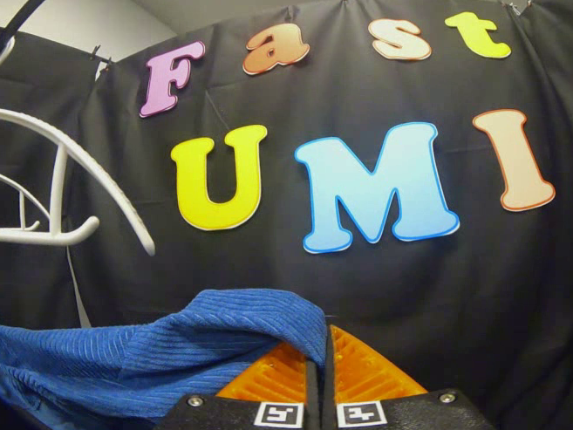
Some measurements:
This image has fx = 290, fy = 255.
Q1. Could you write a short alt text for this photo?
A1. A gripper with orange fingers holds a blue ribbed cloth in front of a black curtain with colorful letters spelling "Fast UMI".

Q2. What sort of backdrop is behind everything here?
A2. The backdrop is a black cloth or curtain hung up with colorful letters on it.

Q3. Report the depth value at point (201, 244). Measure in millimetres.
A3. about 767 millimetres

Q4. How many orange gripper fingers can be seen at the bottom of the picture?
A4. There are two orange gripper fingers.

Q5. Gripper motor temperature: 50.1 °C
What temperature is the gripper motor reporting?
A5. The gripper motor is reporting 50.1 °C.

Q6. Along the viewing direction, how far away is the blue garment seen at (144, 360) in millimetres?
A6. about 136 millimetres

